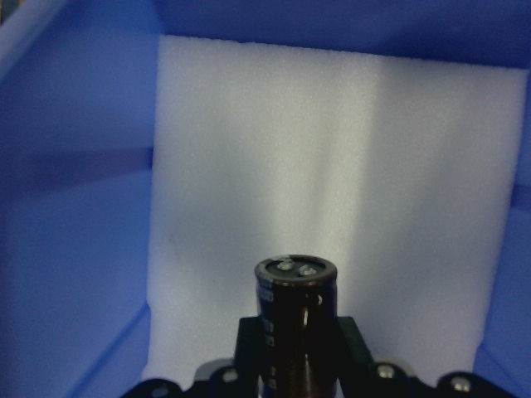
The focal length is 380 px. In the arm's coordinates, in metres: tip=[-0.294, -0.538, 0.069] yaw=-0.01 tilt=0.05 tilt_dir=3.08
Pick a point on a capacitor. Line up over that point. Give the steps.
Capacitor: at (295, 286)
Spot straight below the gripper: (296, 340)
Error right in the picture ~ 0.000 m
Error up in the picture ~ 0.031 m
Picture right, in the arm's axes = (cos(yaw), sin(yaw)) = (cos(-0.01), sin(-0.01)) = (1.000, -0.010)
Picture up, in the arm's axes = (-sin(yaw), cos(yaw)) = (0.010, 1.000)
Move = error right * picture right + error up * picture up = 0.000 * (1.000, -0.010) + 0.031 * (0.010, 1.000) = (0.000, 0.031) m
Goal = tip + move = (-0.294, -0.538) + (0.000, 0.031) = (-0.294, -0.507) m
Distance to move = sqrt(0.000**2 + 0.031**2) = 0.031 m
Already lined up (within 0.02 m)? 0.031 >= 0.02, so no
